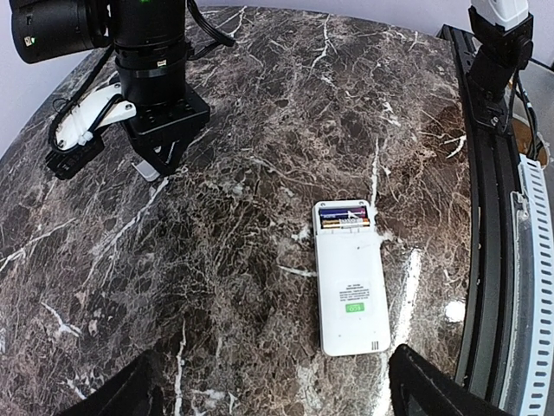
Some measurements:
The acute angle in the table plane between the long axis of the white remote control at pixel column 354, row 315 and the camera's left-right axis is 89 degrees.
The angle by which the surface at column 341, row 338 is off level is 1 degree.
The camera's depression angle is 61 degrees.
